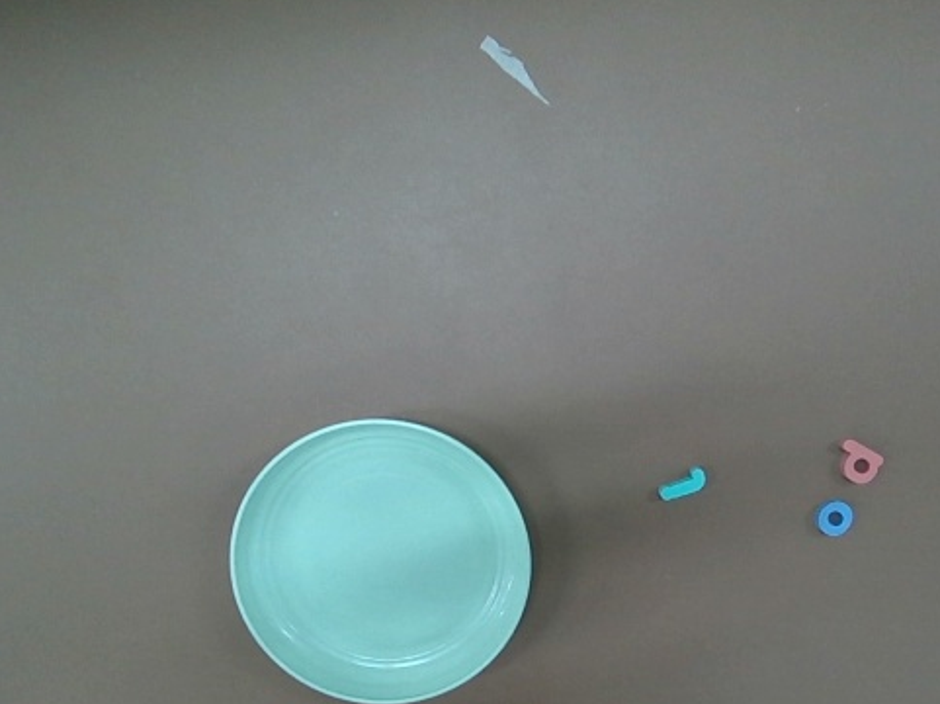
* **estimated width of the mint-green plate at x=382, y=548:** 19.6 cm
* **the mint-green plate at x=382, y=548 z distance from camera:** 51.9 cm
